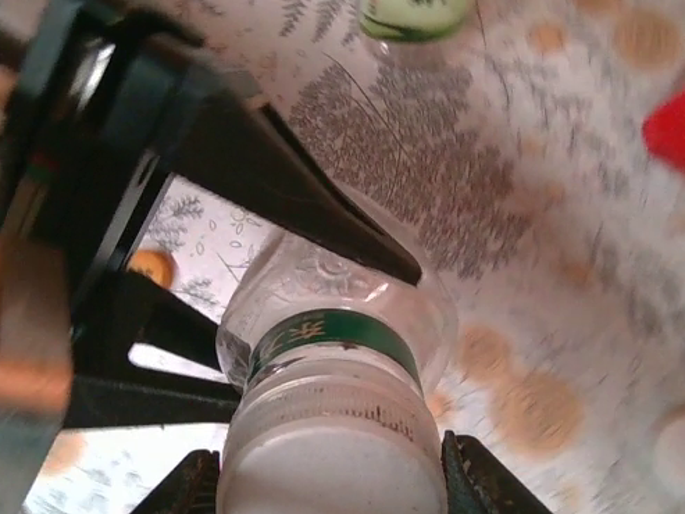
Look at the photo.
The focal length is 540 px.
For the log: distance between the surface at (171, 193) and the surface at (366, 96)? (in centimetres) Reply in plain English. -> Straight line: 12.7 centimetres.
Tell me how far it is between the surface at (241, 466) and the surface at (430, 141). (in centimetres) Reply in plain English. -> Around 26.0 centimetres.
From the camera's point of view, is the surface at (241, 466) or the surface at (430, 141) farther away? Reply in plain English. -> The surface at (430, 141), it's more distant.
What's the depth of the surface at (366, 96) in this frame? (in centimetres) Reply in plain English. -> It's 32.2 centimetres away.
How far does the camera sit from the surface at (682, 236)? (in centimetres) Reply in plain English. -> About 29.8 centimetres from the camera.
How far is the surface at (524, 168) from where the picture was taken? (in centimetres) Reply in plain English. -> 30.9 centimetres.
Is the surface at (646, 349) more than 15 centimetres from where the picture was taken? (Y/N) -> Y
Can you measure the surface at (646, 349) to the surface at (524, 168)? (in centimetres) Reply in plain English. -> About 11.6 centimetres.
